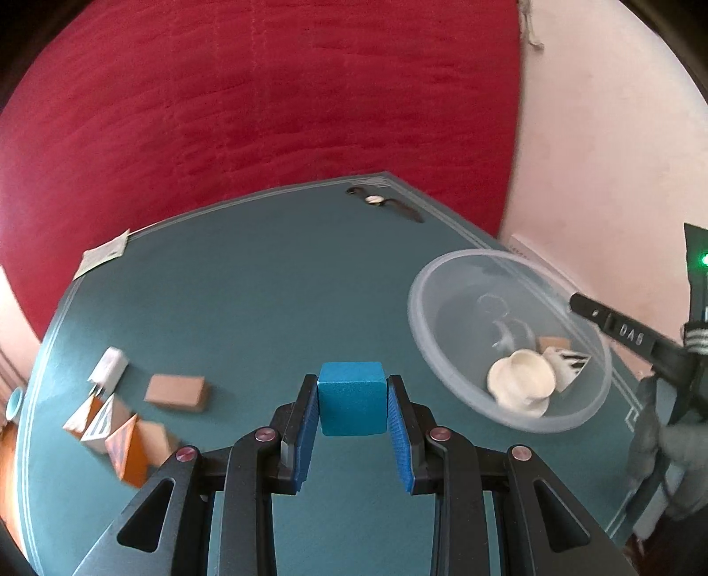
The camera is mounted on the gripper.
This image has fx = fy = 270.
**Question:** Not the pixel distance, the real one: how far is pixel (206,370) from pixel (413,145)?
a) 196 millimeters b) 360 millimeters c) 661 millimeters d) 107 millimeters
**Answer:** c

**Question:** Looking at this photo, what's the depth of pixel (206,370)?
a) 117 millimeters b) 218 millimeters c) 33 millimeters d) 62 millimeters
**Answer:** b

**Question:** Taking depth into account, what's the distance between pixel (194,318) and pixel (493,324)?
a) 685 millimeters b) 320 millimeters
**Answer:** b

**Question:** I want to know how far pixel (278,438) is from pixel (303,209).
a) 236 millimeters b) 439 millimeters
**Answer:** b

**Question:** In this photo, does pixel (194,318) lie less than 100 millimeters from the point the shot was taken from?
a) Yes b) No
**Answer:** b

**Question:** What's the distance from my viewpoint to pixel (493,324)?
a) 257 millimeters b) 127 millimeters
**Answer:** a

